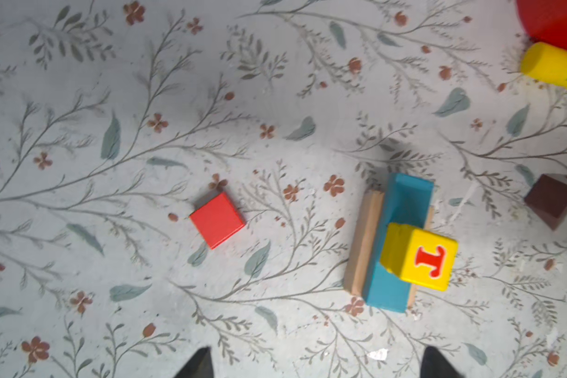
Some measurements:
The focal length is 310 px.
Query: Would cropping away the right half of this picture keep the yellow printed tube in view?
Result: no
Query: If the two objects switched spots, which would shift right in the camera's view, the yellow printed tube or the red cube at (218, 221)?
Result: the red cube
